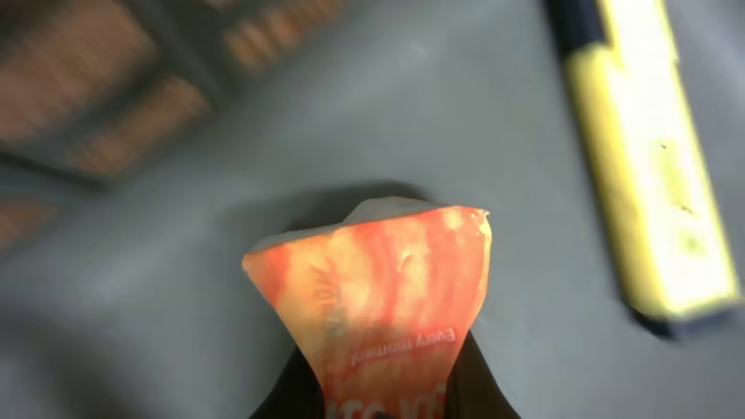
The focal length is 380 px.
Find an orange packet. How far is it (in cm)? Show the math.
Pixel: (370, 285)
Opposite edges: (274, 308), (480, 308)
Span in pixels = 480 − 274 = 206 px
True span ≈ 3.8 cm
Distance = focal length × true span ÷ span in pixels = 380 × 3.8 ÷ 206 = 7.0 cm
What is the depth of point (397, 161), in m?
0.10
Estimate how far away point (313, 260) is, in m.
0.07
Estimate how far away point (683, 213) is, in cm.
10.1
